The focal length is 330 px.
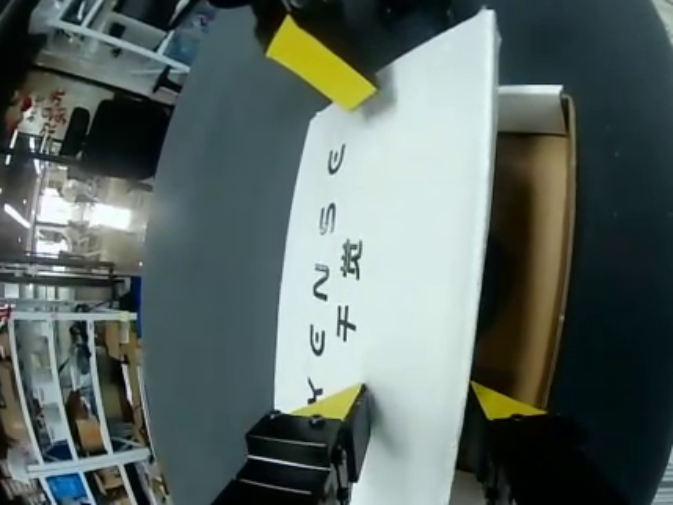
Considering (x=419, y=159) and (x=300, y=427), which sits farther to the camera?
(x=419, y=159)

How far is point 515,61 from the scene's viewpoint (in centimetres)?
15.4

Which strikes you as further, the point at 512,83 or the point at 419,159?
the point at 512,83

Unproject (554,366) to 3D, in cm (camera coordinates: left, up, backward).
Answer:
(-9.9, -5.3, -12.2)

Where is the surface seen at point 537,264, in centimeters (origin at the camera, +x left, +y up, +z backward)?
(-9.2, -0.5, -13.2)

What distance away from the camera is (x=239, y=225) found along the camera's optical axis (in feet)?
1.024

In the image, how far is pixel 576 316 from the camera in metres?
0.122

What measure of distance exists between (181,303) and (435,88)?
0.401 m

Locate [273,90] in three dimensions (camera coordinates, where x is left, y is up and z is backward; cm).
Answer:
(7.3, 16.7, -31.3)

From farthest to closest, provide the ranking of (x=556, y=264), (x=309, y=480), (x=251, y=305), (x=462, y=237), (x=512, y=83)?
(x=251, y=305) > (x=512, y=83) > (x=556, y=264) > (x=462, y=237) > (x=309, y=480)

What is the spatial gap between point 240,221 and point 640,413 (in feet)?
1.105

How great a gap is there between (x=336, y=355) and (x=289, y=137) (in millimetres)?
209

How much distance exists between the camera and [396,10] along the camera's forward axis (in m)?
0.112

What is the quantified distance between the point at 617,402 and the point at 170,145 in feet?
2.178

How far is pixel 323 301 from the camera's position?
14.2 cm

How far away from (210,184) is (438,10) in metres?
0.323

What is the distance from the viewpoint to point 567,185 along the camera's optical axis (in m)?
0.125

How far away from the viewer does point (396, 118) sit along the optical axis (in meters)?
0.118

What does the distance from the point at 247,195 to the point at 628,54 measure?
323 mm

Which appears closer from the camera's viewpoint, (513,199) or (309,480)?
(309,480)

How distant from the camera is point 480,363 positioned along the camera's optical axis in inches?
5.67

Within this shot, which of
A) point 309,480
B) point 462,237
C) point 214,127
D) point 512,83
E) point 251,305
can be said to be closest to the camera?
point 309,480

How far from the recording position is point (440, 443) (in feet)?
0.277
